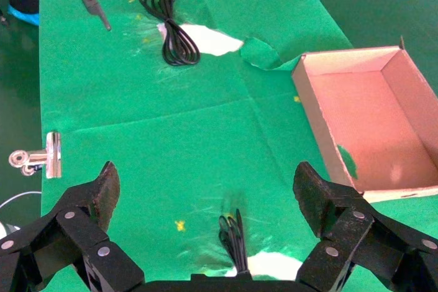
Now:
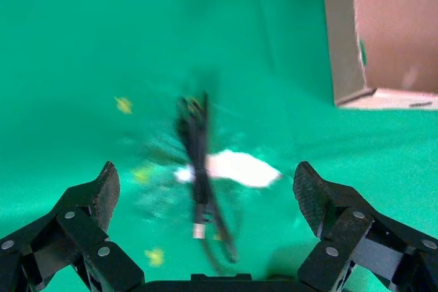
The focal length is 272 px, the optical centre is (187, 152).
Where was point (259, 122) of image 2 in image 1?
[282, 226]
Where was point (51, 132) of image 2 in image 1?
[133, 253]
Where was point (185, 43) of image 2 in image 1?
[217, 175]
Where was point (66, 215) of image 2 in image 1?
on the gripper
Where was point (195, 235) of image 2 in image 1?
out of view
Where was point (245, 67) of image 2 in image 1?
[263, 185]
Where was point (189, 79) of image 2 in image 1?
[224, 201]
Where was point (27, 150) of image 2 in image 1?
hidden
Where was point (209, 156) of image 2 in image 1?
[248, 258]
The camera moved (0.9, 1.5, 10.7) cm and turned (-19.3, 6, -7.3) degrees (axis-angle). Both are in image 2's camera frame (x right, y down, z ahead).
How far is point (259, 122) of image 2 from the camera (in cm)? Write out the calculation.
Same point in image 1: (282, 226)
Lens distortion: small
With the camera's turn undone = (282, 226) rotated by (19.3, -6, 7.3) degrees = (244, 141)
Parallax in y = 141 - 122 = 19 px
Pixels from centre = 141 - 152 = -11 px
Depth = (focal length * move down - pixels from centre * move ahead) / parallax = (272 * 1.5 - (-11) * 10.7) / 19 = (408 - (-117.7)) / 19 = 525.7 / 19 = 27.7 cm
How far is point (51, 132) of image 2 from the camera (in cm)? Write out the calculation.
Same point in image 1: (133, 253)
Lens distortion: small
With the camera's turn undone = (133, 253) rotated by (19.3, -6, 7.3) degrees = (100, 150)
Parallax in x = 100 - 51 = 49 px
Pixels from centre = 100 - 187 = -87 px
Depth = (focal length * move right - pixels from centre * move ahead) / parallax = (272 * 0.9 - (-87) * 10.7) / 49 = (244.8 - (-930.9)) / 49 = 1175.7 / 49 = 24.0 cm
